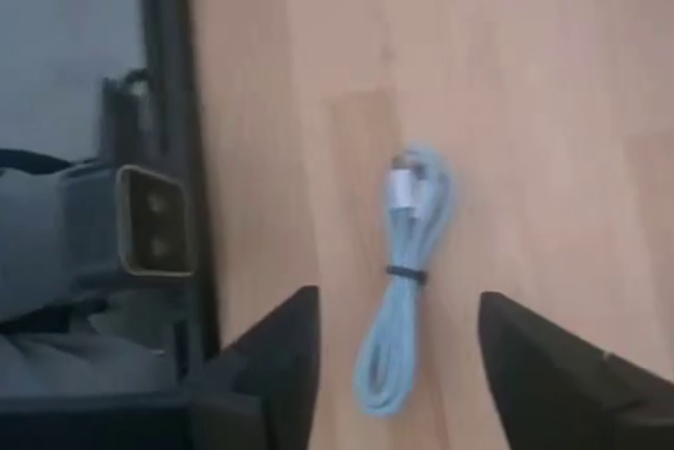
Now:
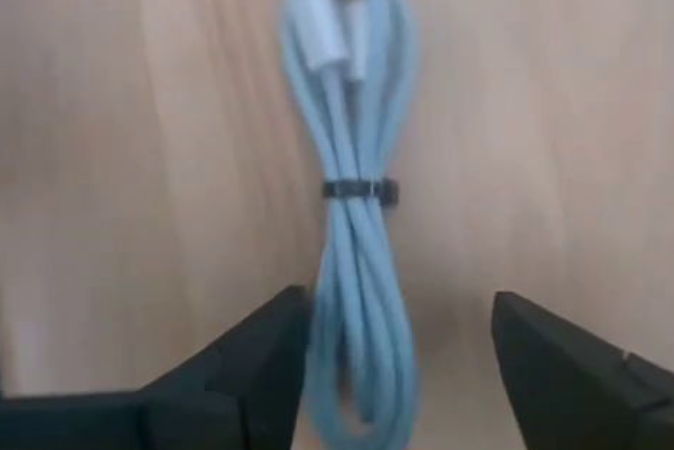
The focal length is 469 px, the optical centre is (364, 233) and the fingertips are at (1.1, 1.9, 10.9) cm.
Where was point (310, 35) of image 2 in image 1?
[392, 194]
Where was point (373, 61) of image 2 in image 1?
[426, 210]
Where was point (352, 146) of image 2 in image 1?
[404, 250]
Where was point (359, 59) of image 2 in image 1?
[419, 207]
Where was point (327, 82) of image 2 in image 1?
[398, 218]
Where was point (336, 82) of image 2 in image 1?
[403, 219]
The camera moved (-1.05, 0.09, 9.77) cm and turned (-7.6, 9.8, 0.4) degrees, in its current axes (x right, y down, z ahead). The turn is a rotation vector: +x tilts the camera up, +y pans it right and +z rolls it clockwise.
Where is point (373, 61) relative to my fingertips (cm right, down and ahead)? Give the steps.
Match in image 1: (426, 210)
Lens distortion: small
Corrected for the turn = (426, 210) rotated by (7.6, -9.8, -0.4) degrees = (345, 147)
Disparity in y = 147 - 61 = 86 px
Pixels from centre = 147 - 233 = -86 px
Depth = (focal length * move down - pixels from centre * move ahead) / disparity = (469 * 0.09 - (-86) * 9.77) / 86 = (42.21 - (-840.22)) / 86 = 882.43 / 86 = 10.3 cm
Right of the camera = (x - centre x) * depth / focal length = (373 - 364) * 10.3 / 469 = 0.2 cm
Down from the camera = (y - centre y) * depth / focal length = (61 - 233) * 10.3 / 469 = -3.8 cm
From the fingertips = (right, down, depth) - fingertips = (0.2, -3.8, 10.3) - (1.1, 1.9, 10.9) = (-0.9, -5.7, -0.6) cm
Between the fingers? no
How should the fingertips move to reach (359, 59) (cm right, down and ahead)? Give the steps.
Match in image 1: (419, 207)
Lens distortion: small
Corrected for the turn = (419, 207) rotated by (7.6, -9.8, -0.4) degrees = (338, 144)
Disparity in y = 144 - 59 = 85 px
Pixels from centre = 144 - 233 = -89 px
Depth = (focal length * move down - pixels from centre * move ahead) / disparity = (469 * 0.09 - (-89) * 9.77) / 85 = (42.21 - (-869.53)) / 85 = 911.74 / 85 = 10.7 cm
Right of the camera = (x - centre x) * depth / focal length = (359 - 364) * 10.7 / 469 = -0.1 cm
Down from the camera = (y - centre y) * depth / focal length = (59 - 233) * 10.7 / 469 = -4.0 cm
From the fingertips = (right, down, depth) - fingertips = (-0.1, -4.0, 10.7) - (1.1, 1.9, 10.9) = (-1.2, -5.9, -0.2) cm
Between the fingers? no
